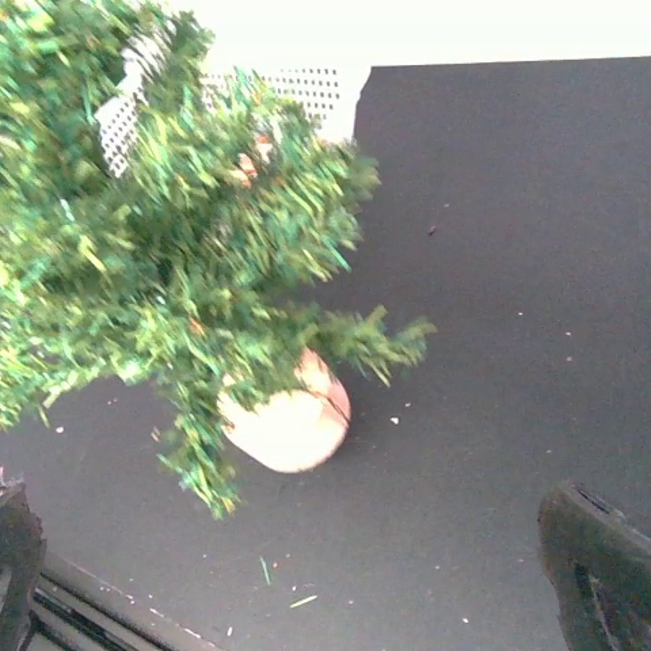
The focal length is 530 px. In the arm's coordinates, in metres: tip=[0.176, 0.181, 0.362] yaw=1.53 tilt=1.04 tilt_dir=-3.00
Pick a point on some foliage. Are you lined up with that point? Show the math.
Foliage: at (159, 271)
Spot straight below the gripper: (437, 619)
Offset right in the picture ≈ -0.074 m
Offset up in the picture ≈ 0.114 m
Picture right, in the arm's axes = (cos(yaw), sin(yaw)) = (cos(1.53), sin(1.53)) = (0.041, 0.999)
Picture up, in the arm's axes = (-sin(yaw), cos(yaw)) = (-0.999, 0.041)
Move = offset right × picture right + offset up × picture up = -0.074 × (0.041, 0.999) + 0.114 × (-0.999, 0.041) = (-0.117, -0.069) m
Target = tip + move = (0.176, 0.181) + (-0.117, -0.069) = (0.059, 0.112) m
Length of the move = √((-0.117)² + (-0.069)²) = 0.136 m
Lined up (within 0.02 m)? 0.136 ≥ 0.02, so no
